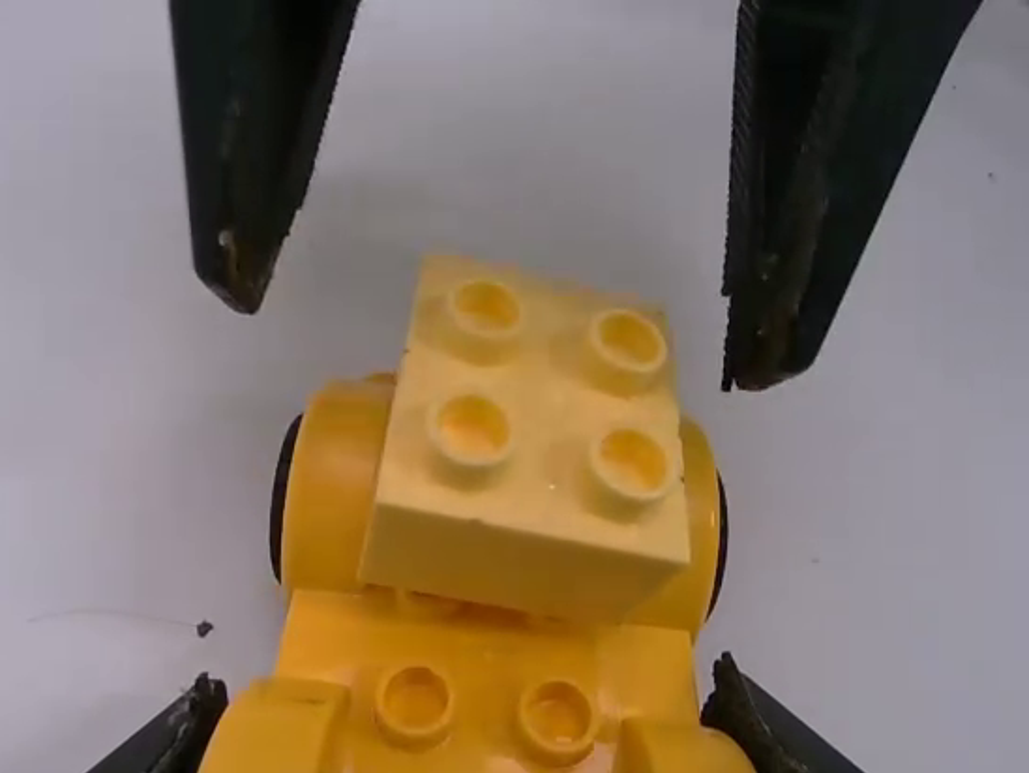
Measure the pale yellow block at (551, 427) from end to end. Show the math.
Physical span ≈ 4.0 cm
Endpoints: (517, 607), (577, 290)
Apparent span = √((577 - 517)² + (607 - 290)²) = 323 px
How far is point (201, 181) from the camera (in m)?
0.075
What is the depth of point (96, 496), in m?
0.123
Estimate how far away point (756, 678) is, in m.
0.112
